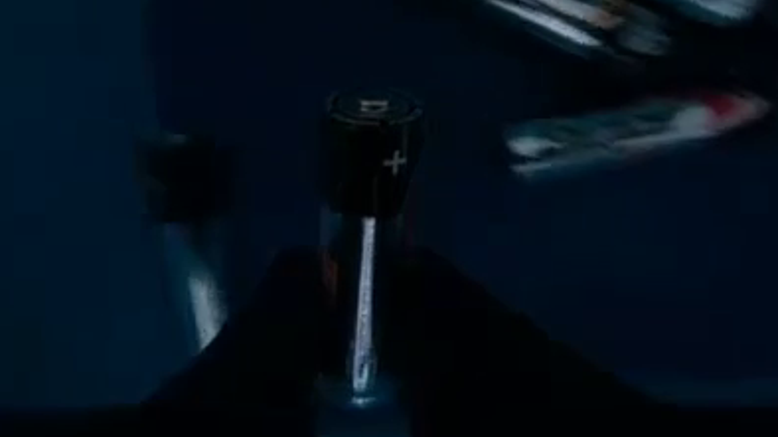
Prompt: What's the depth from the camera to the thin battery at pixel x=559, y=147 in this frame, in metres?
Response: It's 0.12 metres away.

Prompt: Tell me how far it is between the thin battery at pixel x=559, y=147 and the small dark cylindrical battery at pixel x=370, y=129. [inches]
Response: 2 inches or so.

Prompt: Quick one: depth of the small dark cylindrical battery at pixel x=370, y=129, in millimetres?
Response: The depth is 81 millimetres.

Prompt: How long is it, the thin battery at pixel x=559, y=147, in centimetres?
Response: 5 centimetres.

